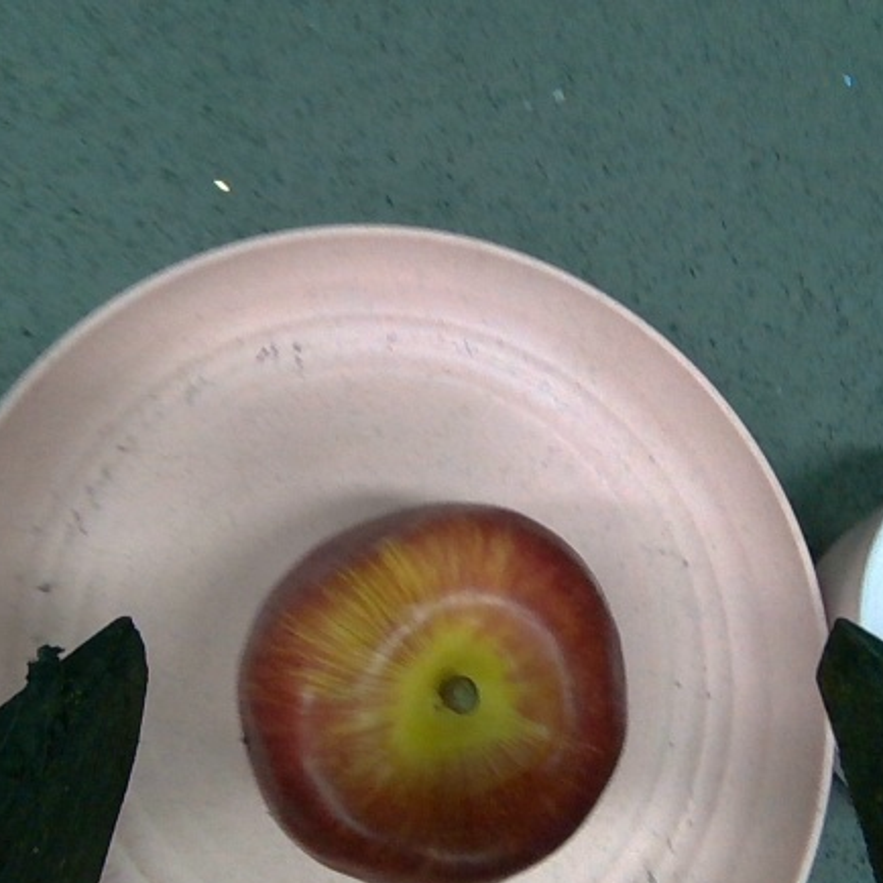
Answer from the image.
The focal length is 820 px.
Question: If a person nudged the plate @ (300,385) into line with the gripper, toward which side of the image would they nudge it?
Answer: right

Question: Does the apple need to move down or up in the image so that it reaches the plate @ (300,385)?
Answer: up

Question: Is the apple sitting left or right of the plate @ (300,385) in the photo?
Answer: right

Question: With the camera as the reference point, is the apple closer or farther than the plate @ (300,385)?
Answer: closer

